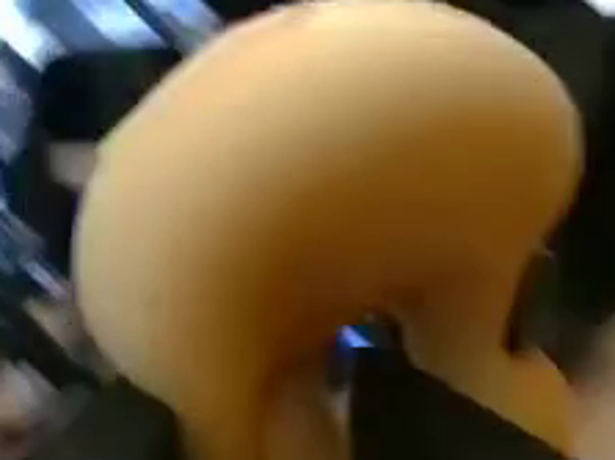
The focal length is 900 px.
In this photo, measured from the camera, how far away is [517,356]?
0.114 metres

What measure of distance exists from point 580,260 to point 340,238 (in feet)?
0.294

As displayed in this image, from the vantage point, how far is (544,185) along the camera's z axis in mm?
102

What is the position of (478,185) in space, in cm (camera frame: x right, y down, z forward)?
(1.8, -0.5, 9.8)

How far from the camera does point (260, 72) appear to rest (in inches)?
3.73

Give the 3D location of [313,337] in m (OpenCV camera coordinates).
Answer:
(0.000, 0.012, 0.100)

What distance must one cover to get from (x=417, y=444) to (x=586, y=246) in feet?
0.325

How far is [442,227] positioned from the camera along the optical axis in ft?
0.325

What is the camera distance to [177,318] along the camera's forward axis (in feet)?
0.305

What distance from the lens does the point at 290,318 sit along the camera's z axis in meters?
0.097

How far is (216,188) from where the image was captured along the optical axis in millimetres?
93

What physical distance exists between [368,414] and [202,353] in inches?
0.72

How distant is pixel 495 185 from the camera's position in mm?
99

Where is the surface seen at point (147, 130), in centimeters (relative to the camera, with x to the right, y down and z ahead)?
(-1.8, -1.1, 9.7)

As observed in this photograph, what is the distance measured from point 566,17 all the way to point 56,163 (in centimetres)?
11.0

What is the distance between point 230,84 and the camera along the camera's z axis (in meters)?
0.095

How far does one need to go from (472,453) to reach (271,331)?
0.087 ft
